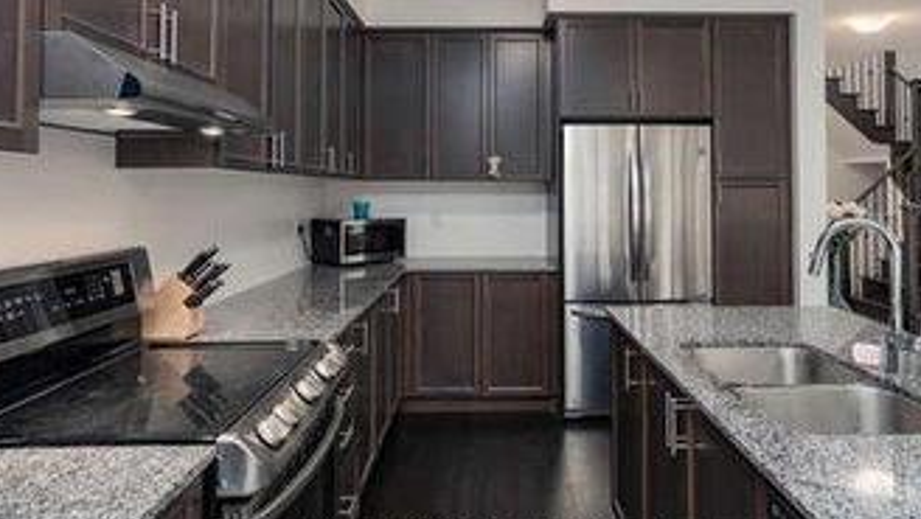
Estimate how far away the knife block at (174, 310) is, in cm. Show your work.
Opposite edges: (171, 274), (171, 343)
True span: about 20.2 cm
Apparent span = 343 - 274 = 69 px
Focal length: about 750 px
Depth = focal length * true span / apparent span = 750 * 20.2 / 69 = 219.6 cm
